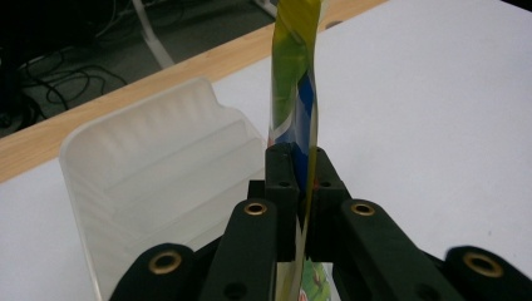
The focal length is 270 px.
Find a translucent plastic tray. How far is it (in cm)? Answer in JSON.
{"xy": [161, 161], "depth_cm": 24.0}
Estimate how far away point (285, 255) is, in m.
0.080
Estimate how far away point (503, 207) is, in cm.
25.4
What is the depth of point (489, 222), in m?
0.247
